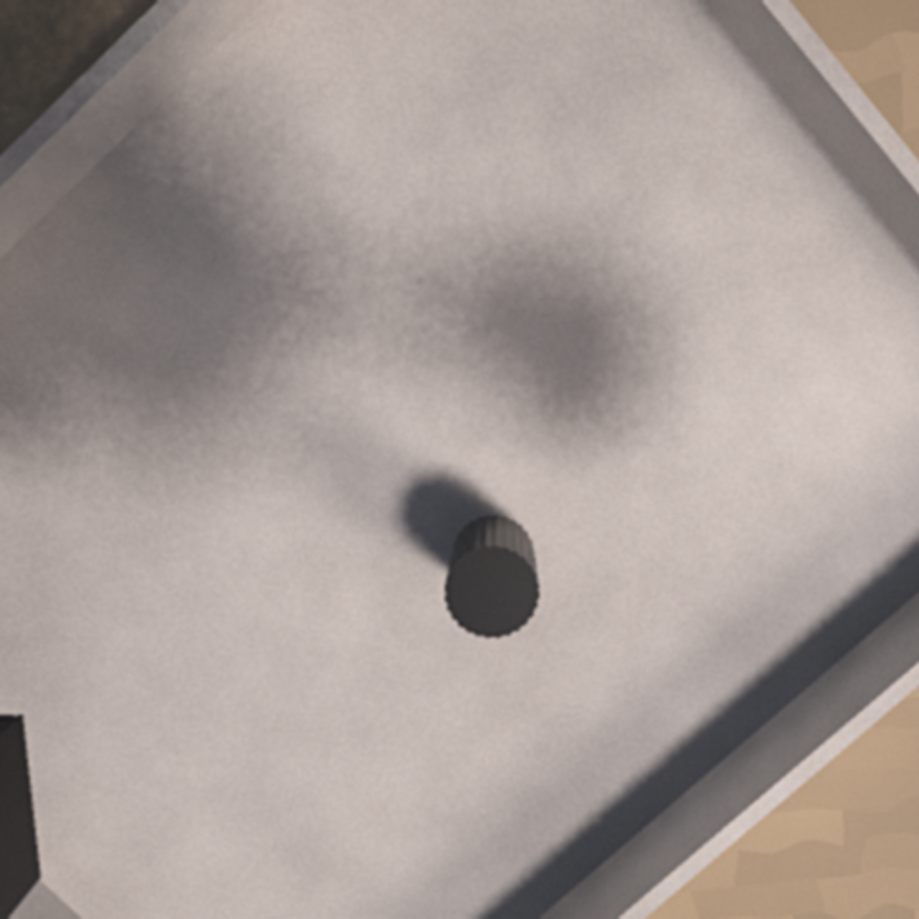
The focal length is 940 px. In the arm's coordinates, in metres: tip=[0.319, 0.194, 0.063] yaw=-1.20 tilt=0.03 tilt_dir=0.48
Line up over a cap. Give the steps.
Cap: pixel (493, 577)
Where the gripper would land: (506, 596)
Gap right in the picture ~ -0.002 m
Gap up in the picture ~ 0.003 m
Picture right, in the arm's axes = (cos(yaw), sin(yaw)) = (cos(-1.20), sin(-1.20)) = (0.362, -0.932)
Picture up, in the arm's axes = (-sin(yaw), cos(yaw)) = (0.932, 0.362)
Move = gap right * picture right + gap up * picture up = -0.002 * (0.362, -0.932) + 0.003 * (0.932, 0.362) = (0.002, 0.003) m
Goal = tip + move = (0.319, 0.194) + (0.002, 0.003) = (0.321, 0.197) m
Distance to move = sqrt(0.002**2 + 0.003**2) = 0.004 m
Lined up before the move (within 0.02 m)? 0.004 < 0.02, so yes
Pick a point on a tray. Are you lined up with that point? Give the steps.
Tray: pixel (420, 358)
Where the gripper would land: (506, 596)
Gap right in the picture ~ -0.017 m
Gap up in the picture ~ 0.042 m
Picture right, in the arm's axes = (cos(yaw), sin(yaw)) = (cos(-1.20), sin(-1.20)) = (0.362, -0.932)
Picture up, in the arm's axes = (-sin(yaw), cos(yaw)) = (0.932, 0.362)
Move = gap right * picture right + gap up * picture up = -0.017 * (0.362, -0.932) + 0.042 * (0.932, 0.362) = (0.033, 0.031) m
Goal = tip + move = (0.319, 0.194) + (0.033, 0.031) = (0.352, 0.225) m
Distance to move = sqrt(0.033**2 + 0.031**2) = 0.045 m
Lined up (within 0.02 m)? 0.045 >= 0.02, so no
